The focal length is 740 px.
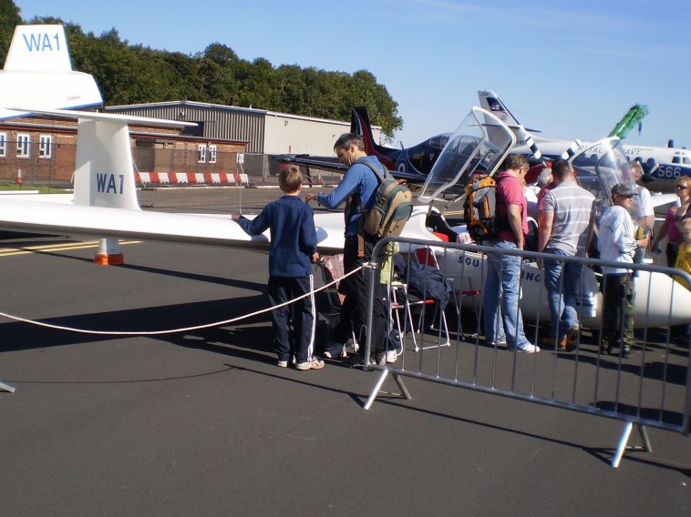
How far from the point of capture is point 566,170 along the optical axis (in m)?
7.38

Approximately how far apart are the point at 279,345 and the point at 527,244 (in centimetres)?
316

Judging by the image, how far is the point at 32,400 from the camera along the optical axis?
5299 millimetres

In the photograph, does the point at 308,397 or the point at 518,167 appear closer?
the point at 308,397

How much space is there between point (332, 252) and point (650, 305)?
3.14m

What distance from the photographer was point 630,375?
21.9 ft

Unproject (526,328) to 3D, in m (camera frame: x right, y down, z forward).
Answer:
(1.95, 0.75, 8.05)

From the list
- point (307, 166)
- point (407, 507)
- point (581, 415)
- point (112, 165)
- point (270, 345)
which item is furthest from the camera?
point (307, 166)

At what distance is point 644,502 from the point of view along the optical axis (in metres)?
4.12

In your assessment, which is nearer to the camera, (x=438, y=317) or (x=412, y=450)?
(x=412, y=450)

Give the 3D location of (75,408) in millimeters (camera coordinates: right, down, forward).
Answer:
(-1876, 1039, 5189)

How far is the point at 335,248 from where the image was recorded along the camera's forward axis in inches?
294

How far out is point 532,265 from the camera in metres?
7.70

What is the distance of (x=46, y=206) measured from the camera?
5.84 m

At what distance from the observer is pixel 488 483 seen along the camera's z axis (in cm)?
423

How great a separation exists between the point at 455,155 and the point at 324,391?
3745mm

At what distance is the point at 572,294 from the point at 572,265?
12.4 inches

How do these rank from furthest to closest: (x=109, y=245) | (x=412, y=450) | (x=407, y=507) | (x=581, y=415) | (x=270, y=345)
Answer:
(x=109, y=245), (x=270, y=345), (x=581, y=415), (x=412, y=450), (x=407, y=507)

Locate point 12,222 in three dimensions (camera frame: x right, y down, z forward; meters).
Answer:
(-2.44, -0.26, 5.42)

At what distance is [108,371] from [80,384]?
380 mm

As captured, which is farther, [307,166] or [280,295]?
[307,166]

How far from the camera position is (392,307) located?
6761mm

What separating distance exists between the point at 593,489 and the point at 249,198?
91.3 feet
